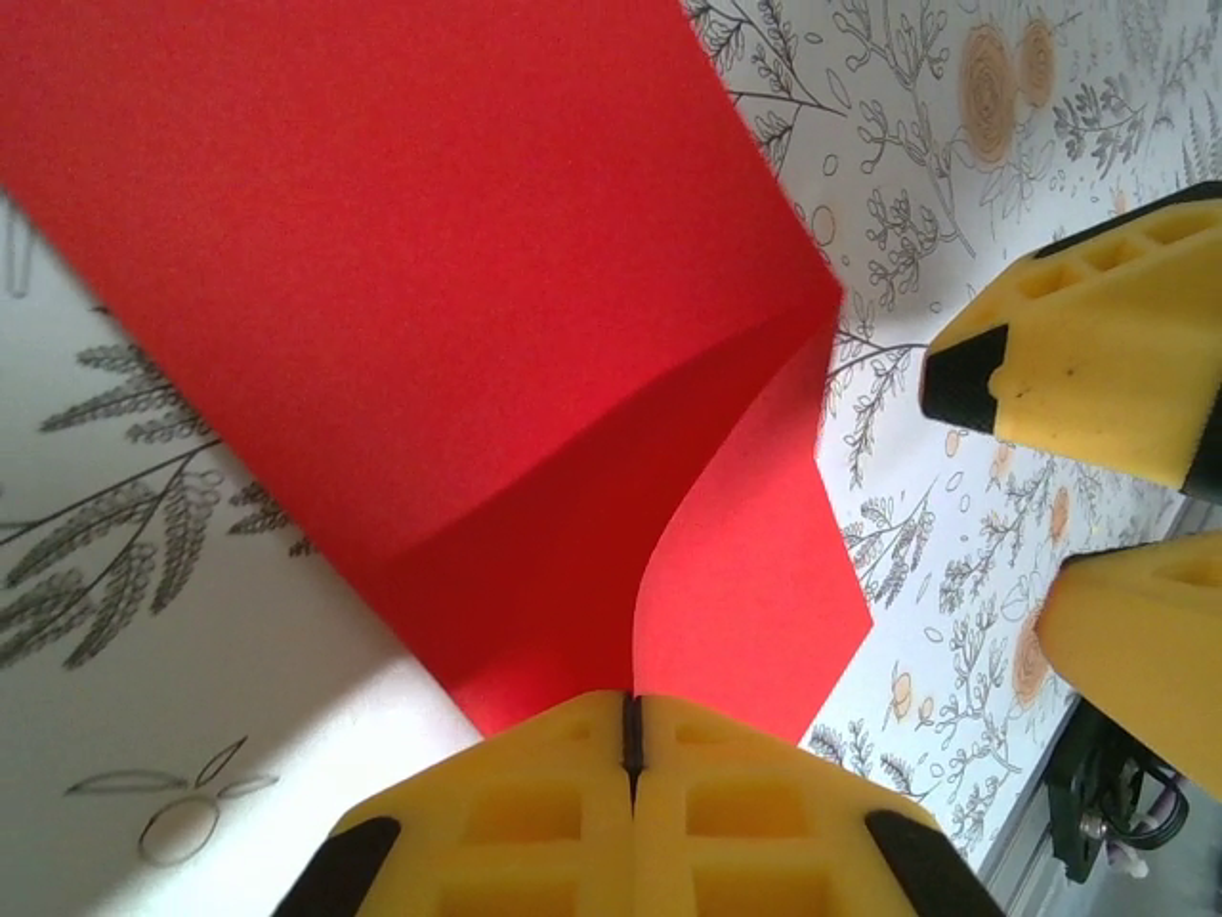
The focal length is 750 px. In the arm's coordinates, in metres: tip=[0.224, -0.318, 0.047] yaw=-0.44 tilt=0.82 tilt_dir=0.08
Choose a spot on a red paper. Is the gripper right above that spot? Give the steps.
Red paper: pixel (468, 262)
Going straight down, the gripper lands at: (494, 669)
Offset right in the picture ≈ -0.004 m
Offset up in the picture ≈ 0.062 m
Picture right, in the arm's axes = (cos(yaw), sin(yaw)) = (cos(-0.44), sin(-0.44)) = (0.905, -0.426)
Picture up, in the arm's axes = (-sin(yaw), cos(yaw)) = (0.426, 0.905)
Move = offset right × picture right + offset up × picture up = -0.004 × (0.905, -0.426) + 0.062 × (0.426, 0.905) = (0.023, 0.058) m
Target = tip + move = (0.224, -0.318) + (0.023, 0.058) = (0.247, -0.260) m
Length of the move = √(0.023² + 0.058²) = 0.062 m
Lined up (within 0.02 m)? 0.062 ≥ 0.02, so no
